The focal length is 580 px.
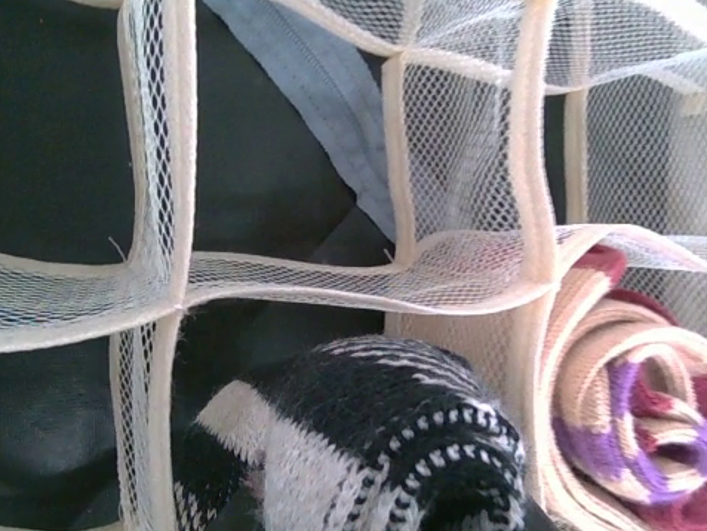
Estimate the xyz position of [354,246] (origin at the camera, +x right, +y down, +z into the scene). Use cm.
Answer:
(0.1, -0.6, 19.7)

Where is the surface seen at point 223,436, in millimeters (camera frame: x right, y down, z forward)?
(-23, 30, 100)

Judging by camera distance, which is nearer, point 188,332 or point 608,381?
point 608,381

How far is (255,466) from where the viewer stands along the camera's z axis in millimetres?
82

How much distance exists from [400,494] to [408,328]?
12.1cm

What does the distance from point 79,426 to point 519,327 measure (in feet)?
0.394

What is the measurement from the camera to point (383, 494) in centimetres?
5.8

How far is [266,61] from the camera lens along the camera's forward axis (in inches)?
7.06

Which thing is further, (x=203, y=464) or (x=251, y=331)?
(x=251, y=331)

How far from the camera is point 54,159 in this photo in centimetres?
15.4

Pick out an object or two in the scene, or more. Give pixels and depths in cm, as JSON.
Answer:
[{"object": "rolled black-white striped sock", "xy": [372, 472], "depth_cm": 5.9}, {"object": "tan sock", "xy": [655, 426], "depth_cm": 12.9}]

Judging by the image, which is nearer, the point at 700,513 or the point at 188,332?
the point at 700,513

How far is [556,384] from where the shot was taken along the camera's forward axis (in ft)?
0.433

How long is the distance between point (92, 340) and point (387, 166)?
0.349ft

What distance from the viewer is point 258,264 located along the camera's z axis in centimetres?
18.0

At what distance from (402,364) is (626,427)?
0.244 ft

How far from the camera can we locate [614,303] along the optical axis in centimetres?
13.7

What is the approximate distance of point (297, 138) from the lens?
186 millimetres
